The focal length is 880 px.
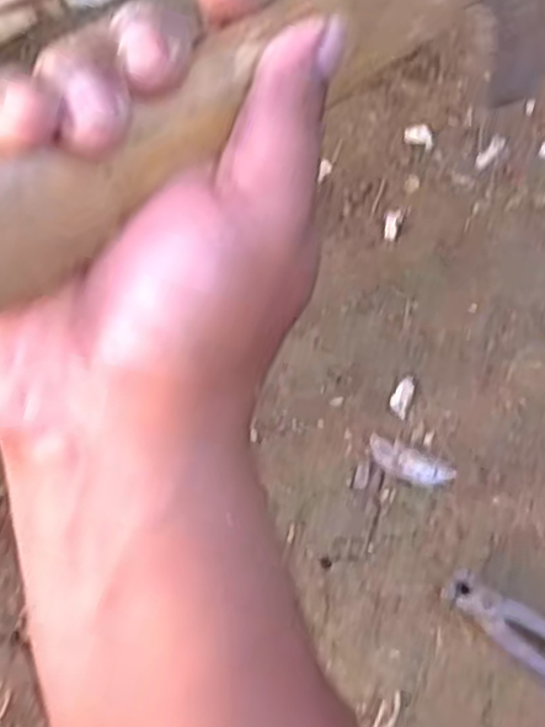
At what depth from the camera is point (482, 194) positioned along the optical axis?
762mm

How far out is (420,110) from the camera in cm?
80.2

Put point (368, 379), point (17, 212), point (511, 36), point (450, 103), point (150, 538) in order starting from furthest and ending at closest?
point (450, 103)
point (368, 379)
point (511, 36)
point (150, 538)
point (17, 212)

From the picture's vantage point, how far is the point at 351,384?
0.729 meters

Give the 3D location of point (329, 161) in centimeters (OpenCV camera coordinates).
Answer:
(5.3, -18.8, 80.1)

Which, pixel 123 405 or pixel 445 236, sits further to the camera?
pixel 445 236

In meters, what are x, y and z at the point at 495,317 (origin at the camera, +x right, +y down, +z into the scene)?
(0.187, -0.039, 0.726)

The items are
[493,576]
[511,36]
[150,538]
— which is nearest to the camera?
[150,538]

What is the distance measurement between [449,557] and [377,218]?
0.959ft

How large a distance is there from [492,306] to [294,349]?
0.560ft

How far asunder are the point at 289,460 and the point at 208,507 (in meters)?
0.496

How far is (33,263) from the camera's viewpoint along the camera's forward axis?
8.18 inches

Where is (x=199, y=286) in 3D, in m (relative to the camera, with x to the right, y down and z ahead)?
(-0.016, -0.018, 0.204)

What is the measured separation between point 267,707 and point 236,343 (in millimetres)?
100

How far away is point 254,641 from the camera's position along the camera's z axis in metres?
0.242

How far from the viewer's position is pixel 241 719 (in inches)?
9.46

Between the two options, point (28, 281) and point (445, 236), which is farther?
point (445, 236)

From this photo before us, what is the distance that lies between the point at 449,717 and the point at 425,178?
428 millimetres

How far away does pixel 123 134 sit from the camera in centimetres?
20.1

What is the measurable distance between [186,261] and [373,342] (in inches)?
21.41

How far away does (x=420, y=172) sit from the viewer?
2.555 ft

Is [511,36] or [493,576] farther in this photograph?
[493,576]

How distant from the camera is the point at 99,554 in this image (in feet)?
0.756
